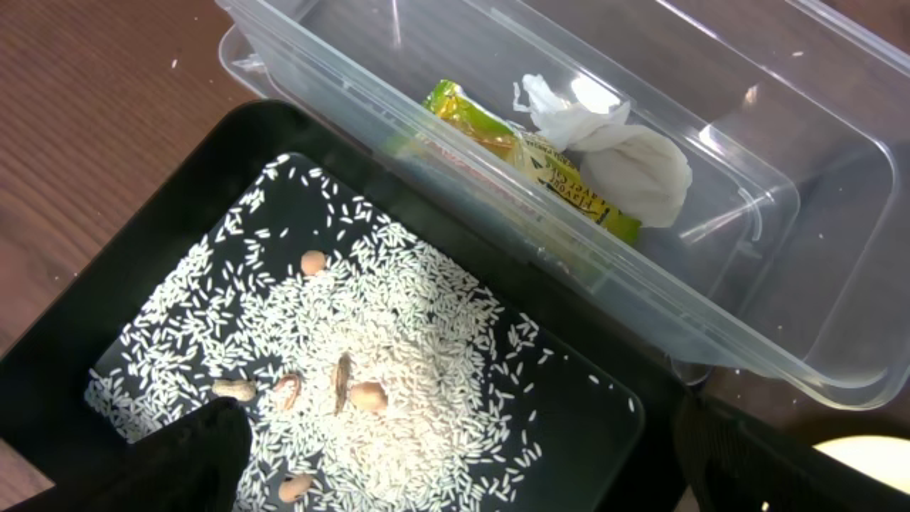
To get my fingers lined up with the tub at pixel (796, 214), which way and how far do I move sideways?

19.2 centimeters right to line up with the tub at pixel (796, 214).

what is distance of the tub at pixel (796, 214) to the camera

The tub at pixel (796, 214) sits about 25.8 centimeters away.

